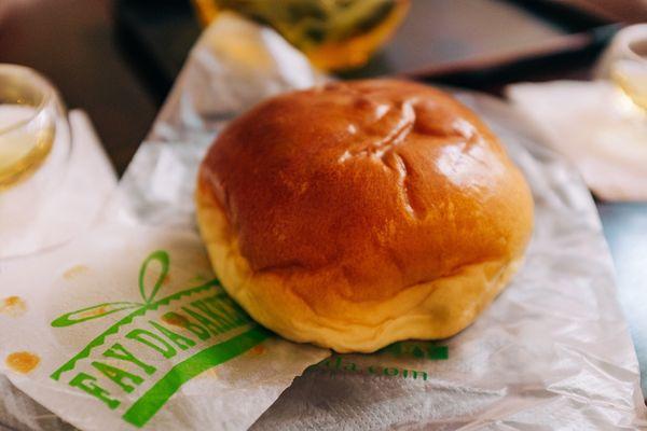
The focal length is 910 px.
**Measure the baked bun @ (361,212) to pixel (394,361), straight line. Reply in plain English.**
The distance from the baked bun @ (361,212) to pixel (394,361) is 1.9 inches.

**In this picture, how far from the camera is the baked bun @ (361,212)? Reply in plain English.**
The photo places the baked bun @ (361,212) at a depth of 10.7 inches.

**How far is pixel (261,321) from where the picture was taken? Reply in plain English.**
Measured from the camera, pixel (261,321) is 11.2 inches away.

